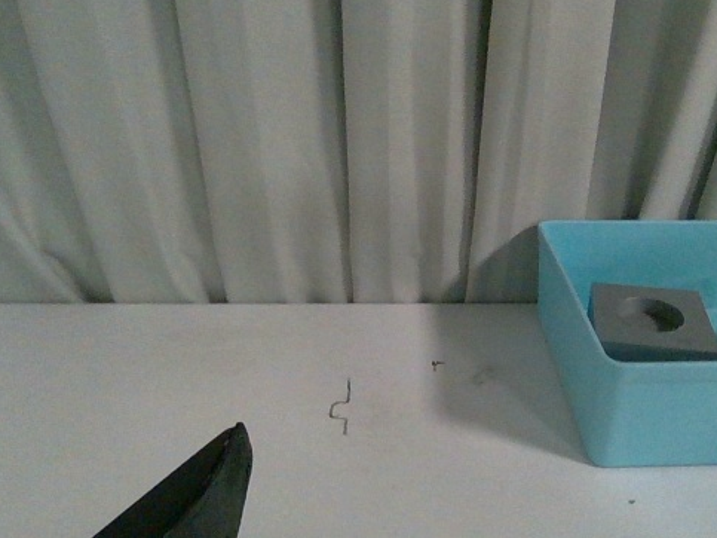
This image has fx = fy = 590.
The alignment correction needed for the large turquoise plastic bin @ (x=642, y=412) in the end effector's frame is 0.140 m right and 0.195 m down.
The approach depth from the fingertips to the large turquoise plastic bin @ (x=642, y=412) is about 0.238 m.
